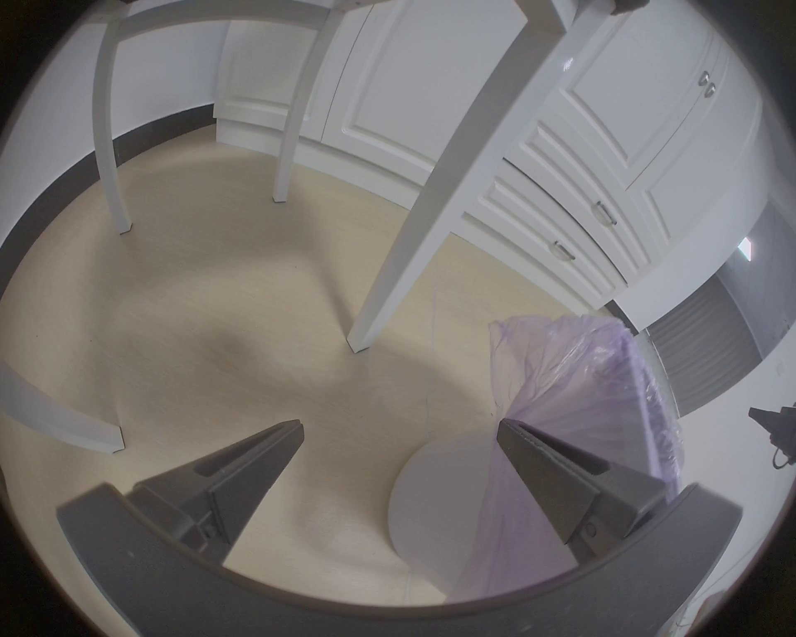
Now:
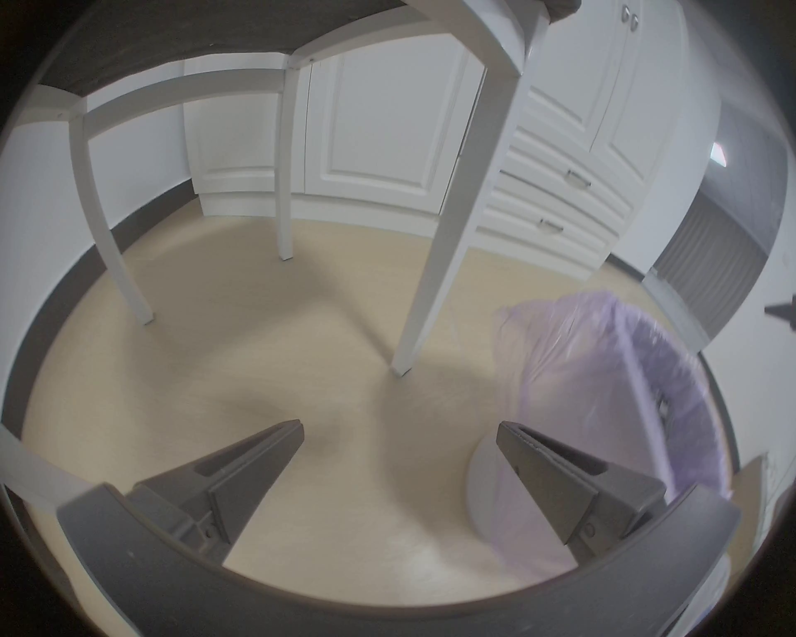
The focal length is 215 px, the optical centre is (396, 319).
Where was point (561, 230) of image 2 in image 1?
[572, 259]
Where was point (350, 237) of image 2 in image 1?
[353, 199]
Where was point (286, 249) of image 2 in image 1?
[280, 192]
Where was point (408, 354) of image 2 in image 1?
[366, 330]
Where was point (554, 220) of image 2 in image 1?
[568, 247]
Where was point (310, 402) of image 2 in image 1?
[250, 353]
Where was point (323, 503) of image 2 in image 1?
hidden
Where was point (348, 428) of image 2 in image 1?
[280, 392]
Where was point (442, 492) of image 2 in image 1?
[363, 489]
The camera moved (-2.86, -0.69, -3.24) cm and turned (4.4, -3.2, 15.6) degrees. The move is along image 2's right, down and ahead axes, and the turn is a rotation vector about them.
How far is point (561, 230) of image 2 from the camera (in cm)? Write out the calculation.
In image 1: (572, 259)
Lens distortion: too large to triangulate
Depth by eye ≈ 61.6 cm
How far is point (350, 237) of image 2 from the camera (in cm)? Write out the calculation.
In image 1: (353, 199)
Lens distortion: too large to triangulate
Depth by eye ≈ 57.4 cm
